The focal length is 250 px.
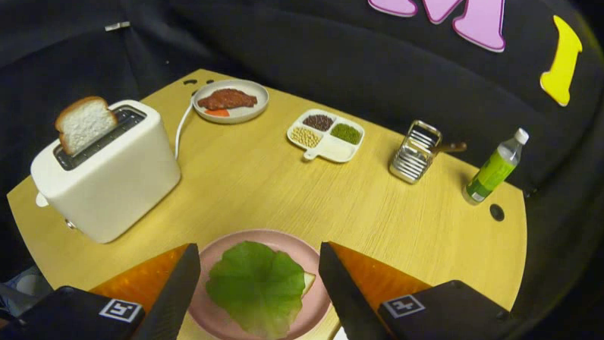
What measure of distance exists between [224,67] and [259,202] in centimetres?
60.5

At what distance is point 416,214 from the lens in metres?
0.44

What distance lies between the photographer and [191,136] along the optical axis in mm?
514

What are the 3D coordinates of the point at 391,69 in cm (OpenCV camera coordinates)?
(23.6, -28.2, 55.5)

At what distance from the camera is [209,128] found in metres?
0.54

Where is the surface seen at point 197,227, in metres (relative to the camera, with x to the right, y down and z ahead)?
(-0.163, 0.109, 0.365)

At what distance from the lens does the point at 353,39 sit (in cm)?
53.2

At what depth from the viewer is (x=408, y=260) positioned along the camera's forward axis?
36.9cm

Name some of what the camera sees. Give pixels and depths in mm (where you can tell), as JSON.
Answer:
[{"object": "white toaster", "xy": [110, 173], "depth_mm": 253}, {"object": "pink plate", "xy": [224, 325], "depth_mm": 253}, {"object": "small wooden table", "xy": [262, 180], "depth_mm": 457}, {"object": "round plate", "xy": [231, 101], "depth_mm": 597}, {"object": "green bottle", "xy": [495, 167]}, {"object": "small metal rack", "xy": [415, 153], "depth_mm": 479}]

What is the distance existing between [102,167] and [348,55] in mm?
604

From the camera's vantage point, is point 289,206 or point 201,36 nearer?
point 289,206

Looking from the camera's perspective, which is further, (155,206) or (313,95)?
(313,95)

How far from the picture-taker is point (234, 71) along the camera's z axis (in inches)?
29.63

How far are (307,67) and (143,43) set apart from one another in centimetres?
69.7

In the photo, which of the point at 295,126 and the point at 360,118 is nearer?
the point at 295,126

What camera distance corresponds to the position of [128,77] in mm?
795

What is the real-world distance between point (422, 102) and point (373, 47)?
20.6 centimetres

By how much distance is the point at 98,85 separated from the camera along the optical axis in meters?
0.68
